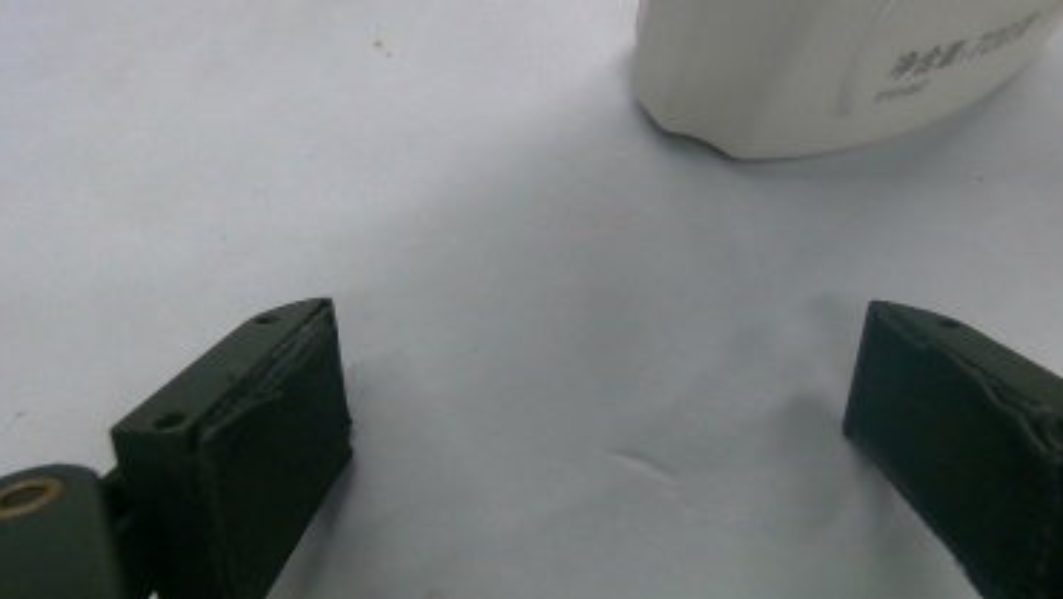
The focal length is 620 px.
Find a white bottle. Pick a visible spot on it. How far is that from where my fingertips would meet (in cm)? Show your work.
Where the fingertips would meet: pixel (614, 355), depth ≈ 11.2 cm
White bottle: pixel (772, 78), depth ≈ 10.5 cm
Forward = object depth - fingertip depth = 10.5 - 11.2 = -0.7 cm
Right of the fingertips ≈ 2.6 cm
Down from the fingertips ≈ -4.7 cm
Total distance = √(forward² + right² + down²) = √((-0.7)² + 2.6² + (-4.7)²) = 5.4 cm
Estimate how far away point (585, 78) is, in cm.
13.4
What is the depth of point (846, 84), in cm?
10.6
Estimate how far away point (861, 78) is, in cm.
10.6
